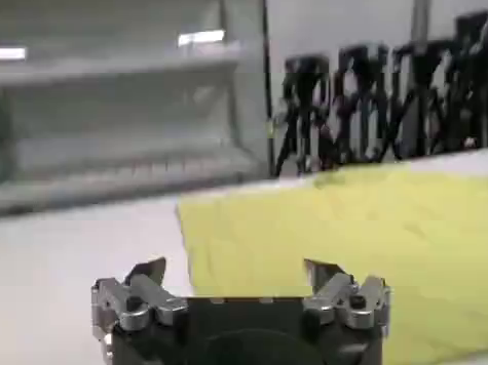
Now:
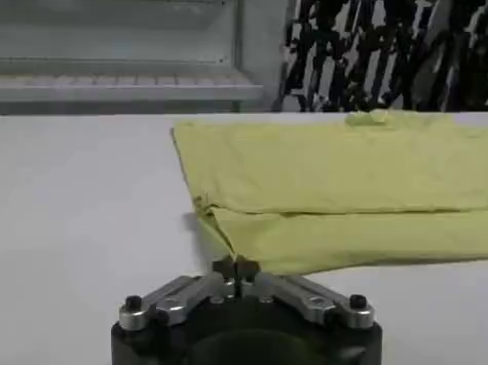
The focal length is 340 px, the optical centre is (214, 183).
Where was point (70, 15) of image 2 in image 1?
[93, 123]
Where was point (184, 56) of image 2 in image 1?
[190, 142]
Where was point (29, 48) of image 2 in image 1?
[61, 153]
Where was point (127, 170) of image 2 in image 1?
[140, 241]
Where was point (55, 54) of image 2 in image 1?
[82, 155]
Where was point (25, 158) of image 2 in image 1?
[67, 241]
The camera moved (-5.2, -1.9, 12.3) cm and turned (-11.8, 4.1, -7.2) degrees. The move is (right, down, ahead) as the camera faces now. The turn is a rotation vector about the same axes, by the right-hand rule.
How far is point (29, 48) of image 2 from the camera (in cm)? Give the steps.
In image 1: (61, 153)
Lens distortion: small
Without the rotation = (61, 153) rotated by (11.8, -4.1, 7.2) degrees = (33, 55)
Parallax in y = 55 - 48 = 7 px, too small to triangulate
Estimated depth ~ 114.1 cm
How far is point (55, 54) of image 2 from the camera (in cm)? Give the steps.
In image 1: (82, 155)
Lens distortion: small
Without the rotation = (82, 155) rotated by (11.8, -4.1, 7.2) degrees = (56, 61)
Parallax in y = 61 - 54 = 7 px, too small to triangulate
Estimated depth ~ 116.3 cm
